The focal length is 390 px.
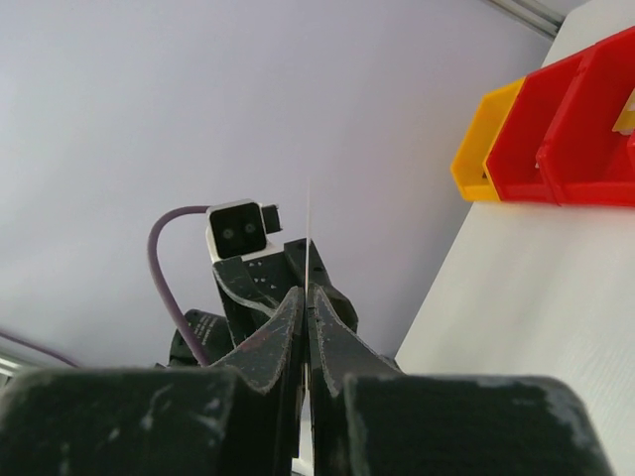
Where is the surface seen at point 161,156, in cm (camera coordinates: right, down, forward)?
(-28.9, -15.8, 71.7)

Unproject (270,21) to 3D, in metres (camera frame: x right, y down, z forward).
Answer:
(-0.085, -0.400, 0.700)

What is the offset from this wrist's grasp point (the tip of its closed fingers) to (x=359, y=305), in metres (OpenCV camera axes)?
(0.090, 0.112, 0.649)

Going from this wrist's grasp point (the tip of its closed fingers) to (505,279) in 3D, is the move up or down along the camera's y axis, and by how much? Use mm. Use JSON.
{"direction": "down", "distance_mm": 33}

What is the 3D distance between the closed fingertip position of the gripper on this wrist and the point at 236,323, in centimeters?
12.7

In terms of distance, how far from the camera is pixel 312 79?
0.723 meters

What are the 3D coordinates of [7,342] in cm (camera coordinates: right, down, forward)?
(-59.8, 19.6, 74.1)

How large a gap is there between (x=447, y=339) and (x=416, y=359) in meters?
0.091

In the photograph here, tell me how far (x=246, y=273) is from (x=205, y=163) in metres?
0.518

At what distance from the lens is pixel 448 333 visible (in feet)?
2.027

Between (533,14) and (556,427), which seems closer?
(556,427)

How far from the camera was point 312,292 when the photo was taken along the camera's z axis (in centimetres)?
13.6

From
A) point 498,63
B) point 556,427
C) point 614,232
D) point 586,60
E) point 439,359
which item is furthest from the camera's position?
point 498,63

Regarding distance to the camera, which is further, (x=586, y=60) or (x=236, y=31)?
(x=236, y=31)

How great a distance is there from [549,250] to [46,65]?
0.853 meters

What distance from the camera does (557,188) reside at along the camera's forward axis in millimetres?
447

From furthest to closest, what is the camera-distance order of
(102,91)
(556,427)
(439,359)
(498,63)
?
1. (498,63)
2. (102,91)
3. (439,359)
4. (556,427)

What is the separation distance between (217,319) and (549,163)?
1.309ft

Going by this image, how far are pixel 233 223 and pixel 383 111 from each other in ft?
1.740

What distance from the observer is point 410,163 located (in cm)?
76.4

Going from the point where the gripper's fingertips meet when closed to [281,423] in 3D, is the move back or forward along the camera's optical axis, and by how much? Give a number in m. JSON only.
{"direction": "back", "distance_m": 0.100}

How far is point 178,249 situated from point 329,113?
38.9cm

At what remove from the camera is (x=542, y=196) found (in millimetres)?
486

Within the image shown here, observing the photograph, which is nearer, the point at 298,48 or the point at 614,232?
the point at 614,232

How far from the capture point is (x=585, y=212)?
454mm

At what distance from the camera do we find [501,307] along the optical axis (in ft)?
1.722

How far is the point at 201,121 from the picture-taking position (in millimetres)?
715
